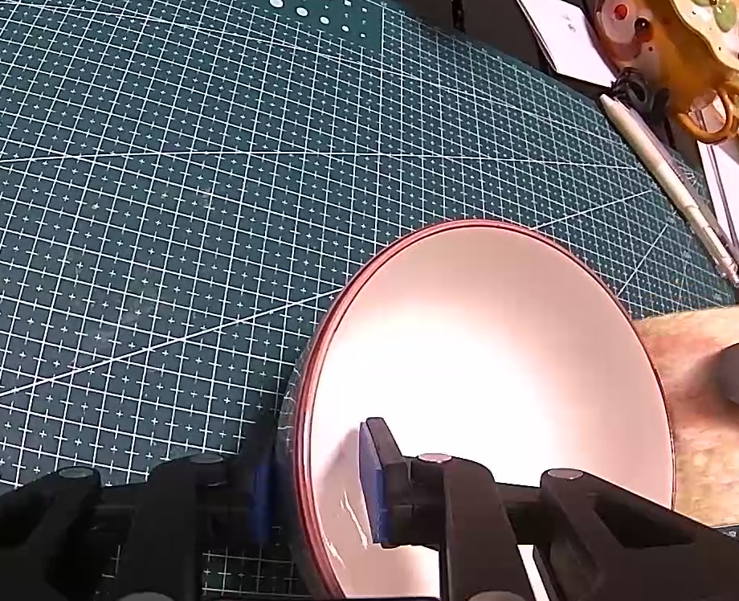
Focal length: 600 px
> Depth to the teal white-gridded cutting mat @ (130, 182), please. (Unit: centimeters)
17.5 centimeters
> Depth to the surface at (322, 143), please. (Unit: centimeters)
21.7 centimeters
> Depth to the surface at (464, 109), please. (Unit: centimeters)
26.4 centimeters
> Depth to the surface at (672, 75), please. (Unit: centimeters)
32.5 centimeters
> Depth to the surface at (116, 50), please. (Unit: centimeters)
18.7 centimeters
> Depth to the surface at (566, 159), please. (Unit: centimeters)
29.0 centimeters
